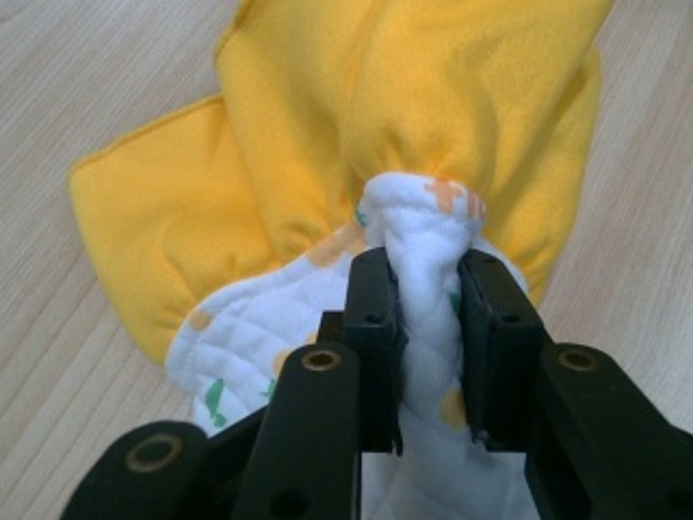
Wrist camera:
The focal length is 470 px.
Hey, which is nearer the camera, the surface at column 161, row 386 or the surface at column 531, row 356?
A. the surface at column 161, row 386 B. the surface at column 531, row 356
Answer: B
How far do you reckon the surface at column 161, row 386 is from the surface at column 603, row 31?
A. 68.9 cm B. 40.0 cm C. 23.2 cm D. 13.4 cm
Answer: C
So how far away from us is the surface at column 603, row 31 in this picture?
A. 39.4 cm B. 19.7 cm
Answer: B
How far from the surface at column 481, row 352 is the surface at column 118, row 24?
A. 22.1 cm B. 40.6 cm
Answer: A
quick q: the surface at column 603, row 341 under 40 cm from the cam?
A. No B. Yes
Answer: B
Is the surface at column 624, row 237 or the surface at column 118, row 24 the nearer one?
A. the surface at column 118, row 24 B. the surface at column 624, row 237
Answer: B
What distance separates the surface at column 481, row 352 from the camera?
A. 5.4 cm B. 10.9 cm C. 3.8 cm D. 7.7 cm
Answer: D
